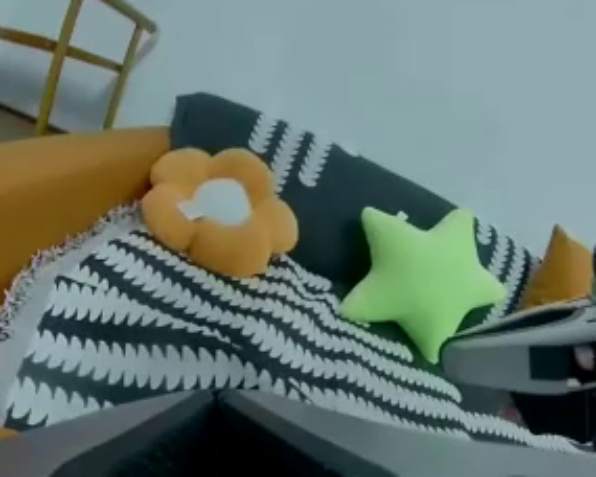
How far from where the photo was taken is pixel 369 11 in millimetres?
659

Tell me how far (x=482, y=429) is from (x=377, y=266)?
1.214ft

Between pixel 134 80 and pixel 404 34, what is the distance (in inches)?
26.80

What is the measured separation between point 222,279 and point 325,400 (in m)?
0.25

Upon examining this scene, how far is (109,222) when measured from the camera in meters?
0.48

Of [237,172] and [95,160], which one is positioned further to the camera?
[237,172]

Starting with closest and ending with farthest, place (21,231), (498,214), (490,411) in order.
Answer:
(21,231) < (490,411) < (498,214)

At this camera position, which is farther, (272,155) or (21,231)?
(272,155)

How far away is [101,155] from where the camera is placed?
428 mm

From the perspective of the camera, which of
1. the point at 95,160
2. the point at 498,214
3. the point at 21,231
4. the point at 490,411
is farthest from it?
the point at 498,214

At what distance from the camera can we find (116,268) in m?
0.41

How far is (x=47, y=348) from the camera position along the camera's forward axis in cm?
26.7

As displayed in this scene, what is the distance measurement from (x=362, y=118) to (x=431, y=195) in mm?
247

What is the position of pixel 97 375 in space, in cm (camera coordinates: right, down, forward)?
(-20.5, 15.0, 27.5)

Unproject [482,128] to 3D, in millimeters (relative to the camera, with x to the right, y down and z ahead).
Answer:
(461, -262, 749)

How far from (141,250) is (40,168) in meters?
0.21

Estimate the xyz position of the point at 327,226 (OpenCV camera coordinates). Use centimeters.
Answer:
(6.7, -2.6, 73.2)

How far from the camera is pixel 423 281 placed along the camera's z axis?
25.01 inches

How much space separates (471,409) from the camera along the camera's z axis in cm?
57.2

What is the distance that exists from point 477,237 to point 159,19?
96.1cm

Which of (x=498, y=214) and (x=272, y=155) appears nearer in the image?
(x=272, y=155)

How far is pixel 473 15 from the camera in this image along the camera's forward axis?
25.68 inches

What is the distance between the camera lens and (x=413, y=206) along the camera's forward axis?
752mm
